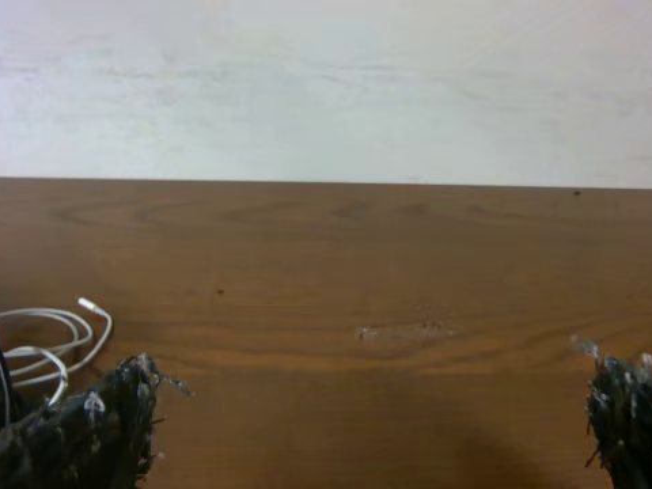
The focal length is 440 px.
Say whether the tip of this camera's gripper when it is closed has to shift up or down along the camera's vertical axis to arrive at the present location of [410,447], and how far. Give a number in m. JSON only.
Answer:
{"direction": "down", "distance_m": 0.092}

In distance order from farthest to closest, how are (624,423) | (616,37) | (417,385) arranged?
(616,37)
(417,385)
(624,423)

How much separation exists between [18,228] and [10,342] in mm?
203

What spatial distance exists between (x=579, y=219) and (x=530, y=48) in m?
0.221

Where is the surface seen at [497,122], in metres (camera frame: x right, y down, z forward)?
(0.229, -0.162, 0.568)

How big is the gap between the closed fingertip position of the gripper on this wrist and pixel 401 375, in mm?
238

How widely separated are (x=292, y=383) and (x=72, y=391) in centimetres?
14.9

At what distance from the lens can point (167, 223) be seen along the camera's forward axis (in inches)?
20.50

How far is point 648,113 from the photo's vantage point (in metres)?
0.552

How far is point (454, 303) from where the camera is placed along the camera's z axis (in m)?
0.391

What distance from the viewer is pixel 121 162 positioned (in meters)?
0.616

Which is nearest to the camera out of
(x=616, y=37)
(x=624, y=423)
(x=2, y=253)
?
(x=624, y=423)

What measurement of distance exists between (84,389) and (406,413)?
22.1 cm

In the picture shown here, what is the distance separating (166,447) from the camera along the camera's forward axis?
274 millimetres

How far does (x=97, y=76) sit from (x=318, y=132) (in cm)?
27.9

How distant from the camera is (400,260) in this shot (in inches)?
17.77

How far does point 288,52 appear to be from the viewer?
1.762ft

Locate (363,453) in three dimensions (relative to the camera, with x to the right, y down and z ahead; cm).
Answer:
(2.3, 12.7, 26.7)

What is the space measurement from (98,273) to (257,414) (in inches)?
9.23

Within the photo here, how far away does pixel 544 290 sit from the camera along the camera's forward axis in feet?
1.331

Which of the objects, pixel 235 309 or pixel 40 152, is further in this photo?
pixel 40 152

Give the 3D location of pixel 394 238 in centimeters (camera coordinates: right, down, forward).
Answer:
(7.8, -0.7, 49.0)

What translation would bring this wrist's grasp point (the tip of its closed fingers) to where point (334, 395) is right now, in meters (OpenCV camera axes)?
(-0.001, 0.070, 0.211)

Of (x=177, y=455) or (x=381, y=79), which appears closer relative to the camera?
(x=177, y=455)

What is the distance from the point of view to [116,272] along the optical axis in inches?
17.11

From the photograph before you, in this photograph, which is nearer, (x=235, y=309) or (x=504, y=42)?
(x=235, y=309)

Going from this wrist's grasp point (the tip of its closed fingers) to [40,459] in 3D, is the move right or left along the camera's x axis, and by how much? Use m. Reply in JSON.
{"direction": "left", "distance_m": 0.049}
